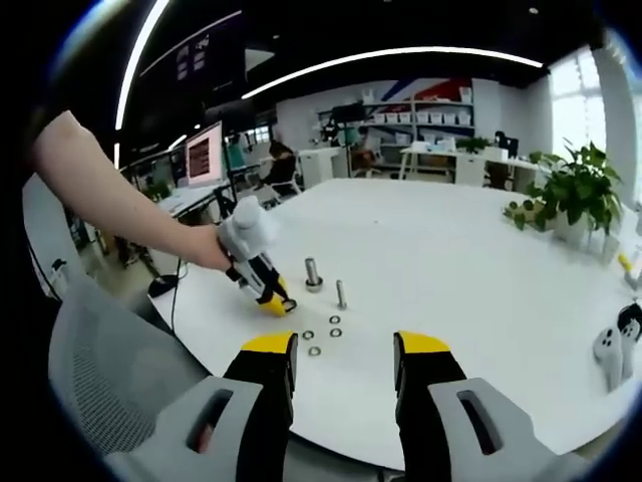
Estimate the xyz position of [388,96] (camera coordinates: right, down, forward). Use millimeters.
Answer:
(1322, -3767, 4579)

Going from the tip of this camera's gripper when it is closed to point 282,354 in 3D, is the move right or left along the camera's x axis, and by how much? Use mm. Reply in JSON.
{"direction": "left", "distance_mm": 35}

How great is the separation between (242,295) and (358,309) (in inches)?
9.93

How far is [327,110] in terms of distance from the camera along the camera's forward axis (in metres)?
5.319

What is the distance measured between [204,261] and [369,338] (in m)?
0.272

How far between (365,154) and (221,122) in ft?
13.626

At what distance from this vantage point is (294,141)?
6067 mm

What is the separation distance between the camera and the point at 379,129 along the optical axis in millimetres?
5050

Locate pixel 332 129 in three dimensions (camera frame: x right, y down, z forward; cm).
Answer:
(-14.7, -265.2, 461.1)

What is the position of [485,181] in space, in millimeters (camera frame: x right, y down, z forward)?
(2613, -1039, 3030)

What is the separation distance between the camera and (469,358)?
228mm

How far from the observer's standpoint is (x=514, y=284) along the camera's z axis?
0.331m

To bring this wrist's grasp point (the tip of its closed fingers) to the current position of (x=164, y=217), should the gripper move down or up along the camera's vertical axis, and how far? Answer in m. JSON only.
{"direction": "up", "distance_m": 0.084}

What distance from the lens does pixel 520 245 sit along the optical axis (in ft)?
1.456

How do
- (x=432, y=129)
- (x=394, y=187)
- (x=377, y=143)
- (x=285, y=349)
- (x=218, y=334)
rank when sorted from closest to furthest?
(x=285, y=349), (x=218, y=334), (x=394, y=187), (x=432, y=129), (x=377, y=143)

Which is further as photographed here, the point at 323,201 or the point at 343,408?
the point at 323,201

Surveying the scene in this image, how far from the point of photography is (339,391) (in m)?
0.225

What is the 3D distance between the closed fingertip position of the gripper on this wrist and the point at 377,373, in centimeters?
17.6

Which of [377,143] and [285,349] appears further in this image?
[377,143]

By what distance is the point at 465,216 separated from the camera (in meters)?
0.647

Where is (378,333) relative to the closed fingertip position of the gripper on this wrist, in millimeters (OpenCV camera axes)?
(52, 93, 178)

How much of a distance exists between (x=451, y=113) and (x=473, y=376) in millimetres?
5604

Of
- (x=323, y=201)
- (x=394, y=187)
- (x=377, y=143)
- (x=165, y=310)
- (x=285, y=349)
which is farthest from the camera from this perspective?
(x=377, y=143)

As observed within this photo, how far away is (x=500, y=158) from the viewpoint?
2145 millimetres

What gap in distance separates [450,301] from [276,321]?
1.044 feet

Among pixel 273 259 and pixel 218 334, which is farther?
pixel 273 259

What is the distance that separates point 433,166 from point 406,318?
4.928 m
